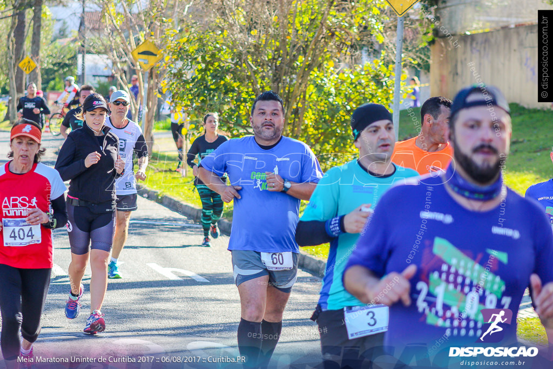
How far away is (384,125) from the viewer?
6855mm

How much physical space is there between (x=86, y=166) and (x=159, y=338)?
5.33 ft

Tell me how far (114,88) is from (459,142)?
34.4 metres

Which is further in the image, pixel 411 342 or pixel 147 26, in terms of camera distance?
pixel 147 26

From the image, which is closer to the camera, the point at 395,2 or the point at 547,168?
the point at 395,2

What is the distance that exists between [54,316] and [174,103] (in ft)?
41.7

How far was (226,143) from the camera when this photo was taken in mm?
9664

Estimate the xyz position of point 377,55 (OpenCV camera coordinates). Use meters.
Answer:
(3.46, -4.42, 44.55)

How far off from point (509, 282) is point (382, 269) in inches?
18.0

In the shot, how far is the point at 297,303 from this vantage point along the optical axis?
13.7 metres

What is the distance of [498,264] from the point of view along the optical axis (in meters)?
4.36

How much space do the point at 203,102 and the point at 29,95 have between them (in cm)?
1510

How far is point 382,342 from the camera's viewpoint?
19.0 ft

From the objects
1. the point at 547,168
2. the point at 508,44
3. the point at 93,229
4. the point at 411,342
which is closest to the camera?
the point at 411,342

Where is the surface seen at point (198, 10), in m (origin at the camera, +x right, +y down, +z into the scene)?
(-1.85, -4.12, 30.67)

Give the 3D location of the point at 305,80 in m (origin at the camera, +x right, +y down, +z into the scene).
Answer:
(0.49, -1.74, 21.65)

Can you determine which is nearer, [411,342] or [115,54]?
[411,342]

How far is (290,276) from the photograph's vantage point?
9205mm

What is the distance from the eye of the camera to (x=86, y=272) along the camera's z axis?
51.4 feet

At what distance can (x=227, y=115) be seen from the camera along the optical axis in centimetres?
2220

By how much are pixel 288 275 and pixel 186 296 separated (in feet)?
15.9

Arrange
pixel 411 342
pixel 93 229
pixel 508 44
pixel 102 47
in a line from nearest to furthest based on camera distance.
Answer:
pixel 411 342 < pixel 93 229 < pixel 508 44 < pixel 102 47

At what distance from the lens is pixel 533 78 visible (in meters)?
34.1
